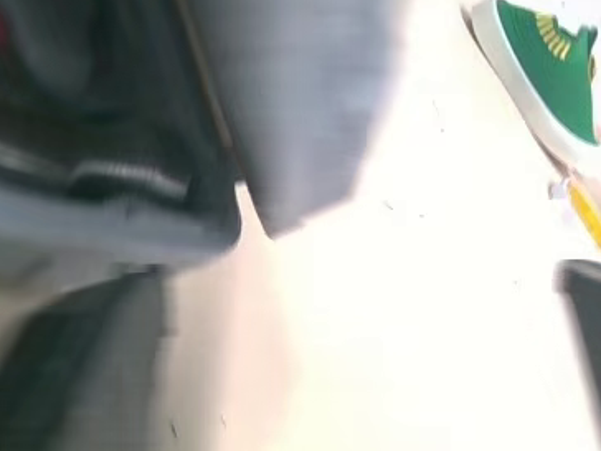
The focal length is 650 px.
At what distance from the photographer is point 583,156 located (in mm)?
521

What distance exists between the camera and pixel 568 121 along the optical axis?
1.692ft

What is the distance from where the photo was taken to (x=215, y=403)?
137 millimetres

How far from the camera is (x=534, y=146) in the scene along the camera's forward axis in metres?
0.538

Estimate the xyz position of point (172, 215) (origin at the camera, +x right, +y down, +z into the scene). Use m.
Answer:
(-0.021, -0.001, 0.105)

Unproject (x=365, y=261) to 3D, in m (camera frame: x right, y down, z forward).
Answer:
(0.023, 0.013, 0.224)

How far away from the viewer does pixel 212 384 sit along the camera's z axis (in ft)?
0.459

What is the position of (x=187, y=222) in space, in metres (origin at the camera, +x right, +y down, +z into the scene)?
(-0.019, 0.000, 0.107)

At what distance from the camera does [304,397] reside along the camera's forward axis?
0.164 metres

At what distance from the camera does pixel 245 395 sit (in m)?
0.147

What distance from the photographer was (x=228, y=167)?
0.114 m

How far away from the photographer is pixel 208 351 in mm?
144
